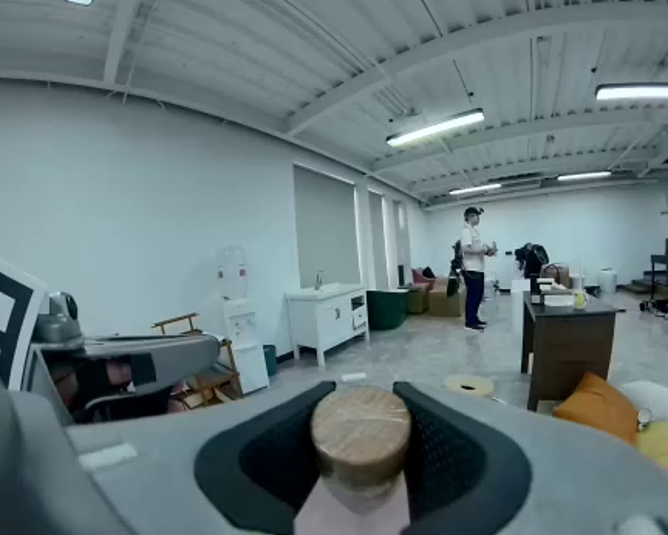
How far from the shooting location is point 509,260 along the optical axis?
4296 millimetres

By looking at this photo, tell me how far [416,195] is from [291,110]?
11.705ft

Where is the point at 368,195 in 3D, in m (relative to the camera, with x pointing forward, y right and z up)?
(4.073, 0.611, 1.307)

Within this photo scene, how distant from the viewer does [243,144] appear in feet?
7.65

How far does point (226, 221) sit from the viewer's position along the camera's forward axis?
7.237ft

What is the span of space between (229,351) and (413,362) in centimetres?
172.8

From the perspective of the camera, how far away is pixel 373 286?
4.02 metres

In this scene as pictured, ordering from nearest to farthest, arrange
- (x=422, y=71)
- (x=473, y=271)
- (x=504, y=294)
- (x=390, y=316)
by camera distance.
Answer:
(x=422, y=71) < (x=473, y=271) < (x=390, y=316) < (x=504, y=294)

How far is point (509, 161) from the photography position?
3435mm

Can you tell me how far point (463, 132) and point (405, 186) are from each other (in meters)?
2.06

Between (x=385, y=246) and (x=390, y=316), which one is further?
(x=385, y=246)

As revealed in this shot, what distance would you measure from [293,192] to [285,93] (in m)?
1.14

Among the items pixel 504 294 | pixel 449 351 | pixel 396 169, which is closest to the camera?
pixel 449 351

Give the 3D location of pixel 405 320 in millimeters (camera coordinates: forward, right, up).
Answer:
(3733, 1196, -907)

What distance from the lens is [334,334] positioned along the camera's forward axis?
8.390 ft

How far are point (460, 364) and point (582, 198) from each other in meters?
4.62

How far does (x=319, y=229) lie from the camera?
127.79 inches

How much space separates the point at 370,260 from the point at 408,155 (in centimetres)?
186.5

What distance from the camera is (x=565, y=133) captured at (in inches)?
85.37

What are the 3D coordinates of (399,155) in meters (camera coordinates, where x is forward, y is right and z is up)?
(3.429, 1.022, 1.818)

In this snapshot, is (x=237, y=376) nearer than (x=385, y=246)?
Yes

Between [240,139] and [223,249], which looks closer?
[223,249]

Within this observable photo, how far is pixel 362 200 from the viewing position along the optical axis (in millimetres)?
3966
